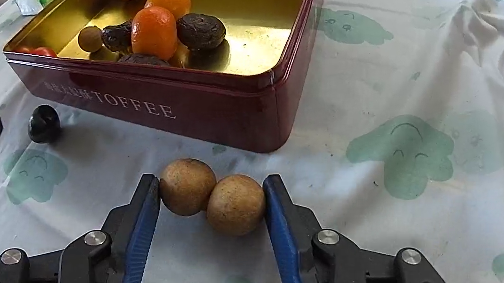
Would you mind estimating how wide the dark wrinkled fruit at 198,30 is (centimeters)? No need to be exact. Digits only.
3
